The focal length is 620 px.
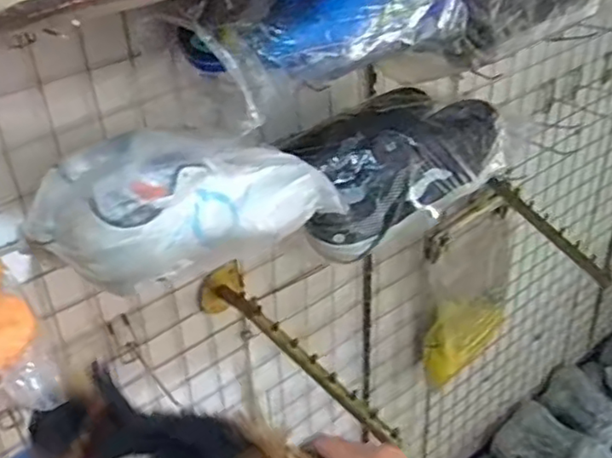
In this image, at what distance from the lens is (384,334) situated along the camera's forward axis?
1156 millimetres

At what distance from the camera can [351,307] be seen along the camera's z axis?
1.062 metres

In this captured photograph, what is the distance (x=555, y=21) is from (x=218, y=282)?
1.725 feet

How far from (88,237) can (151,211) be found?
5.4 centimetres

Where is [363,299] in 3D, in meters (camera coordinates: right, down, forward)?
(0.091, 0.114, 1.074)

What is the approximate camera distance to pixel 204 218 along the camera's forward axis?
52.3cm

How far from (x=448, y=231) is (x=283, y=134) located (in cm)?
40.7

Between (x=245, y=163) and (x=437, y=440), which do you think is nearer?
(x=245, y=163)

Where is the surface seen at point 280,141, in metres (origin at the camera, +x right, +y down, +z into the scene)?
(-0.035, -0.112, 0.783)

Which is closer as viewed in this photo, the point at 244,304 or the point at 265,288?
the point at 244,304

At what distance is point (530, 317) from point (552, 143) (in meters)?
0.480

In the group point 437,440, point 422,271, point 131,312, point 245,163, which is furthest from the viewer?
point 437,440

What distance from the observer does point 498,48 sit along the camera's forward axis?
2.432 feet

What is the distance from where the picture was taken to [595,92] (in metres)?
1.270

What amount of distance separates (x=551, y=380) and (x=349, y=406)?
1.221 metres

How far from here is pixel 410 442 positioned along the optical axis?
143.6 cm

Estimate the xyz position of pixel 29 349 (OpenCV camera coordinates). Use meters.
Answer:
(-0.205, 0.089, 0.448)

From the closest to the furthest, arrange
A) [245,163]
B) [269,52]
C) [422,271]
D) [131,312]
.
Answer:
1. [269,52]
2. [245,163]
3. [131,312]
4. [422,271]

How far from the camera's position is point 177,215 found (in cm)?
50.7

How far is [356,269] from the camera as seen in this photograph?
1.025 m

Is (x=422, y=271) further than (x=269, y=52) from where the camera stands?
Yes

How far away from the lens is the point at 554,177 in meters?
1.384

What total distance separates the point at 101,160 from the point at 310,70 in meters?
0.206
